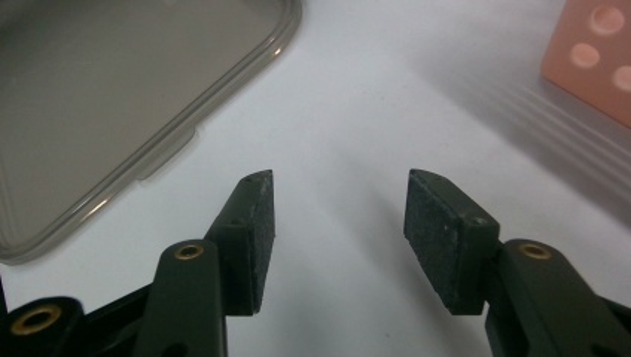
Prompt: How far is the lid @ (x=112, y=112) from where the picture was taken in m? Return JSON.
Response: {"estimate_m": 0.206}

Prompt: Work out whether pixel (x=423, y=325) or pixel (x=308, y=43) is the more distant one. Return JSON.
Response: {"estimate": "pixel (x=308, y=43)"}

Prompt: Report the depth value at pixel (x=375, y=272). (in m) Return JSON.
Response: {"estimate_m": 0.126}

